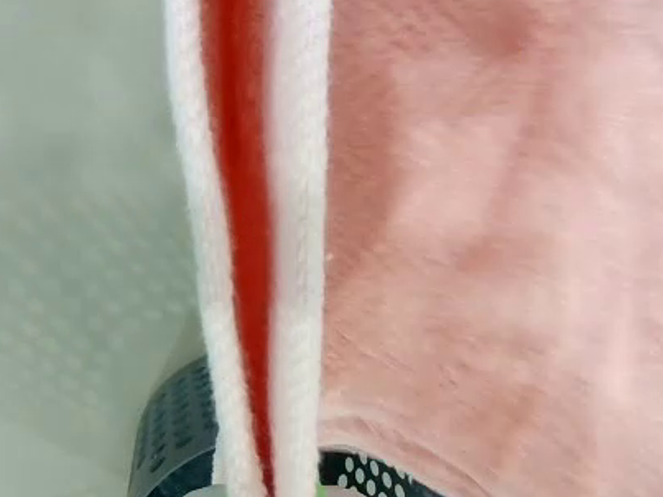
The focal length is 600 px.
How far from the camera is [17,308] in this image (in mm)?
448

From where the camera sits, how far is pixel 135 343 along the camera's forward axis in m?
0.488

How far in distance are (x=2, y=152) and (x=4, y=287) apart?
0.113 meters

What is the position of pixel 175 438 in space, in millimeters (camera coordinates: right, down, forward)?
(-100, 123, 360)

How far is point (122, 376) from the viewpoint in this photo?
0.490 m

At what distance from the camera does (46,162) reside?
0.437 meters

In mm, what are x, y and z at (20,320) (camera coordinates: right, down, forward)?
(-262, 59, 451)

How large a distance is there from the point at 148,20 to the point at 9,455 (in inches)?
16.02

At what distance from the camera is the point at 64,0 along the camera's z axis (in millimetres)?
417

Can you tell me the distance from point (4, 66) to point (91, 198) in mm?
133

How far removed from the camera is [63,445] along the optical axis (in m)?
0.482

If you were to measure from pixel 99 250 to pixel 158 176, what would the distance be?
3.11 inches

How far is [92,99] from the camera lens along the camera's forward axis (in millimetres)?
440

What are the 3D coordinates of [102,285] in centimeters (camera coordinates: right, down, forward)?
(-19.1, 3.0, 47.0)

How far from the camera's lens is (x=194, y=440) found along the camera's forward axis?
0.338 meters

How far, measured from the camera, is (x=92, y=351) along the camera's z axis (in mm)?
477
